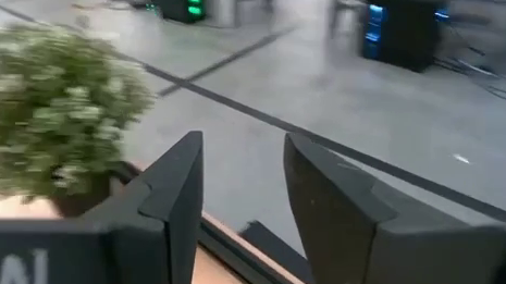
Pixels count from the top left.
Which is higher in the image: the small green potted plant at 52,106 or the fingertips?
the small green potted plant at 52,106
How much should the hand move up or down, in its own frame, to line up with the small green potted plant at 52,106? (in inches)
down by 2.1
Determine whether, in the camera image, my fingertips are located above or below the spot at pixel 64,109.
below
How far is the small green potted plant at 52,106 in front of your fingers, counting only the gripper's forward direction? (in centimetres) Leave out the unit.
16.7
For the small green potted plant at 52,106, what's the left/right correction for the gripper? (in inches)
left by 5.2
